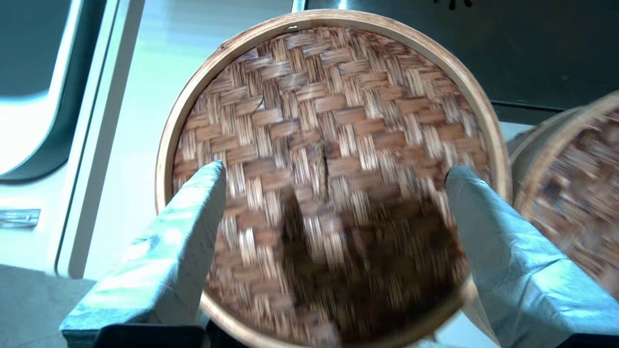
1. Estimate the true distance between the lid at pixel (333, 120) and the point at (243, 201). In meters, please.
0.101
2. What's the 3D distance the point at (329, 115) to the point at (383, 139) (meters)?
0.049
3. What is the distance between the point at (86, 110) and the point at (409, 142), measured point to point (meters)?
0.419
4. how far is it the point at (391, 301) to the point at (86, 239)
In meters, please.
0.392
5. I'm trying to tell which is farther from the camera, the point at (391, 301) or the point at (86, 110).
point at (86, 110)
